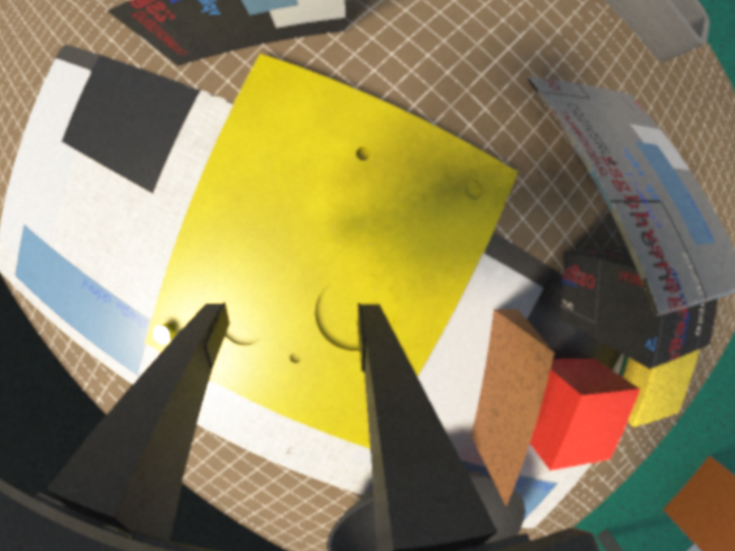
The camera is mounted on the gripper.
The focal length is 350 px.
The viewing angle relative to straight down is 11°.
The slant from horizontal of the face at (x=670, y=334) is 0°.
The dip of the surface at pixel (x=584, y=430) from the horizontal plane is 0°.
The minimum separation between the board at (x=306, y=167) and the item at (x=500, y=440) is 3 centimeters.
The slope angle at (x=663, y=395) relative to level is 0°.
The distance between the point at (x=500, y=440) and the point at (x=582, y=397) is 5 centimeters.
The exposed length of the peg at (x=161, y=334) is 1 centimeter.
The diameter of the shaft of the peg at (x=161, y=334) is 1 centimeter.
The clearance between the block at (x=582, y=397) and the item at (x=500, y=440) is 2 centimeters.
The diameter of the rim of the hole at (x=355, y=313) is 5 centimeters.
